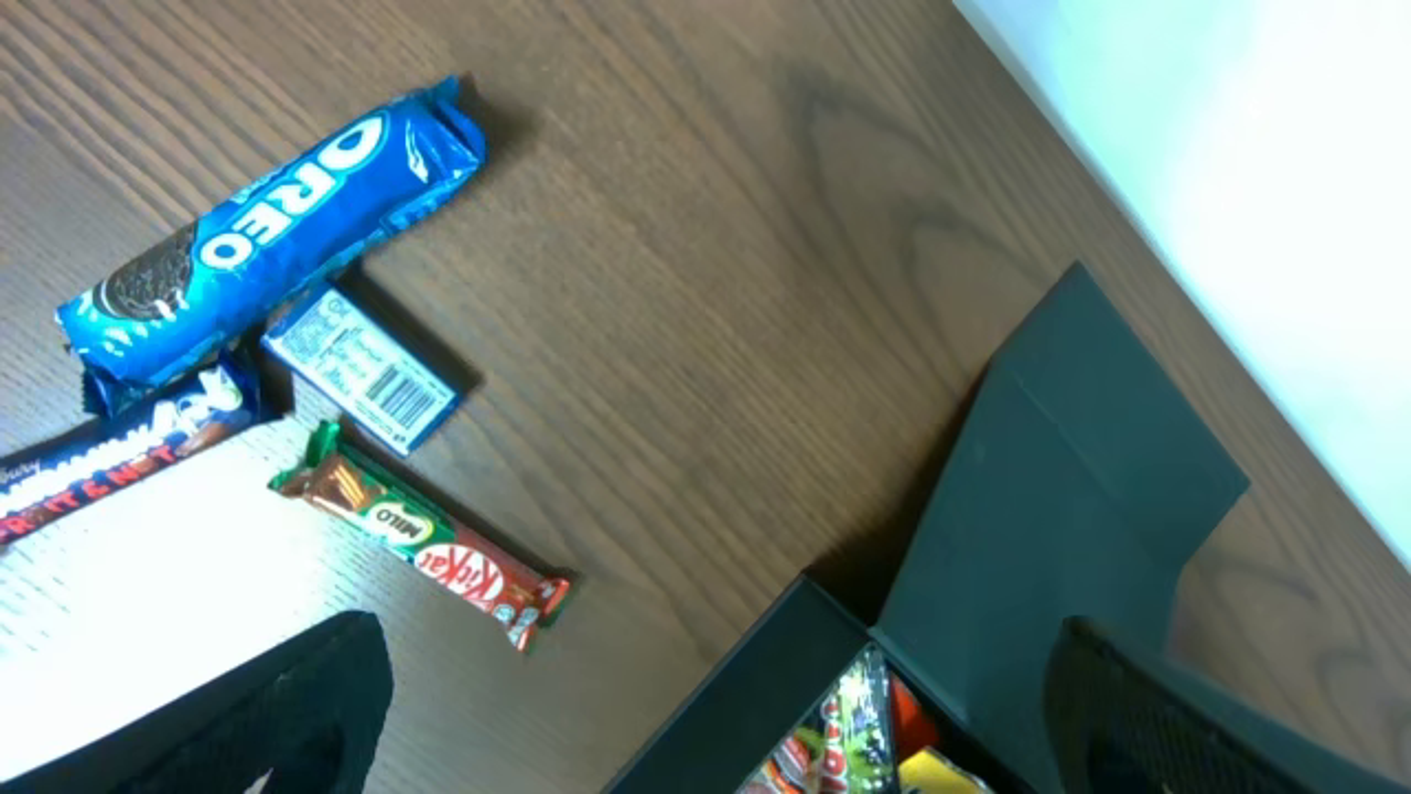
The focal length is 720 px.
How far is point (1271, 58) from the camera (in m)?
0.314
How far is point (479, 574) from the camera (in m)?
0.334
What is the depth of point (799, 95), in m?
0.368
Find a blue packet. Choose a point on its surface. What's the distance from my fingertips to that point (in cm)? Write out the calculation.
Where the fingertips would meet: pixel (702, 651), depth ≈ 9.5 cm
Blue packet: pixel (184, 298), depth ≈ 27.4 cm
Ahead = object depth - fingertip depth = 27.4 - 9.5 = 17.9 cm
Right of the fingertips ≈ -20.2 cm
Down from the fingertips ≈ -7.2 cm
Distance = √(ahead² + right² + down²) = √(17.9² + (-20.2)² + (-7.2)²) = 27.9 cm
